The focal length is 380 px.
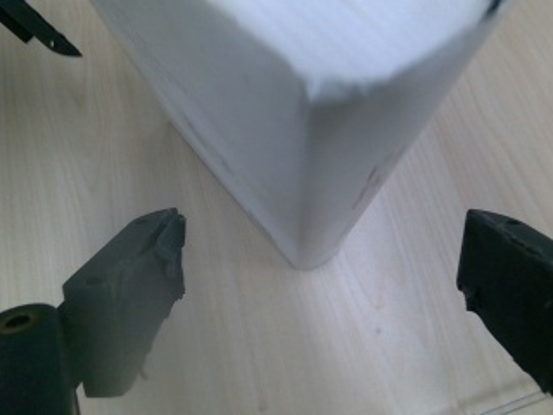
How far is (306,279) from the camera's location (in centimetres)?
24.9

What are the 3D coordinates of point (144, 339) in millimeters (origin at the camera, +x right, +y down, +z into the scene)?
(-26, 26, 75)

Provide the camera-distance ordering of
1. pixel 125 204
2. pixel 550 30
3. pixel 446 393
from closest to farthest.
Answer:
pixel 446 393 < pixel 125 204 < pixel 550 30

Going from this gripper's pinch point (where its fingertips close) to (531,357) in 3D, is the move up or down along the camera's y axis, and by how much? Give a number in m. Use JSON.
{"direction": "down", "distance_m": 0.022}

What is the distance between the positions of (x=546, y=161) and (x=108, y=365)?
308mm

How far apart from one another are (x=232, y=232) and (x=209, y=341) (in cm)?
7.2

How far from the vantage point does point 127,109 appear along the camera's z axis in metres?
0.290

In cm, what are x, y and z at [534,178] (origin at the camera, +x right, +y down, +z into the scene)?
(18.5, -2.1, 26.3)

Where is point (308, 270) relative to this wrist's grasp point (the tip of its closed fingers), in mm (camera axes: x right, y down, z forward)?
(10, 35, 137)

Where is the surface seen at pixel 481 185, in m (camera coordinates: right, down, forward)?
(0.146, -0.015, 0.263)

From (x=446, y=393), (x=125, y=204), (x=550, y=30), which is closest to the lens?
(x=446, y=393)

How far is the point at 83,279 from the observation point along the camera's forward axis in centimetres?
6.5

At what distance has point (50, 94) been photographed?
0.295 metres

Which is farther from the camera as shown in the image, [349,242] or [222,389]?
[349,242]

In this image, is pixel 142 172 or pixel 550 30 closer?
pixel 142 172

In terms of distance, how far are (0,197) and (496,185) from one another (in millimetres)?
354

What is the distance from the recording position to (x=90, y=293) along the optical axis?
2.47 inches

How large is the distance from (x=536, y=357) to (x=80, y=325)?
0.271 feet

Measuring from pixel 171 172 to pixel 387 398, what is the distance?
20.8 centimetres

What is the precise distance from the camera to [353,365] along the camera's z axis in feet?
0.762

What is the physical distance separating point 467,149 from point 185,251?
8.45 inches

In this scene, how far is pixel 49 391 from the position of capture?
49 mm

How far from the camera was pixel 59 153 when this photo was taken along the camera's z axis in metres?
0.280

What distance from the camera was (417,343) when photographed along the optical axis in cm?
23.4

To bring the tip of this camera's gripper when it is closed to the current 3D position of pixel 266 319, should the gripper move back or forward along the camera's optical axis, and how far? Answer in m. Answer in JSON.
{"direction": "forward", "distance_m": 0.130}

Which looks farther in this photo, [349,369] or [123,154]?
[123,154]

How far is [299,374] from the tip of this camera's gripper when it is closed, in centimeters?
15.4
